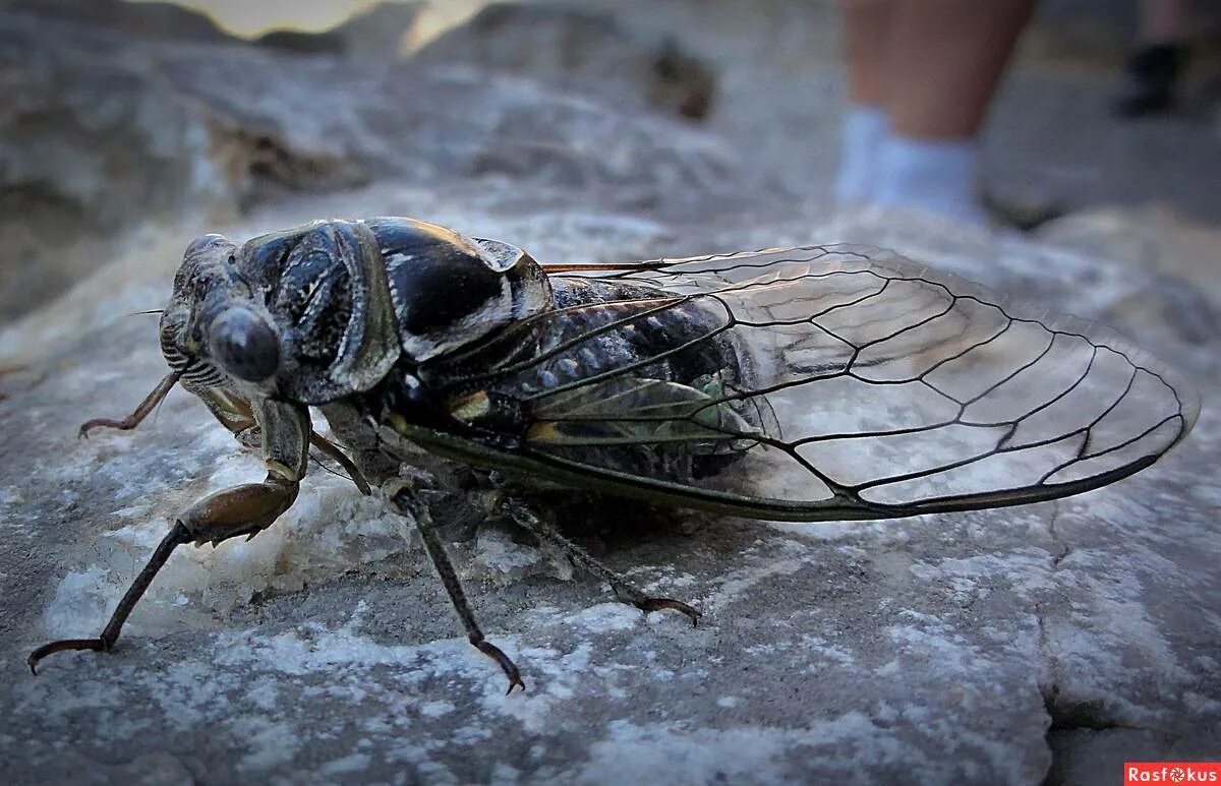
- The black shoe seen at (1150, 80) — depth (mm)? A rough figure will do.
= 1862
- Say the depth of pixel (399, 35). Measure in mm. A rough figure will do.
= 1405
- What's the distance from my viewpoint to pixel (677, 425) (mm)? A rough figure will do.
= 528
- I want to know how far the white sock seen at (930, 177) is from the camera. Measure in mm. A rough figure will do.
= 1246
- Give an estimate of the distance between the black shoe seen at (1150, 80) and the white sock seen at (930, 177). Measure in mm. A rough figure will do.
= 778
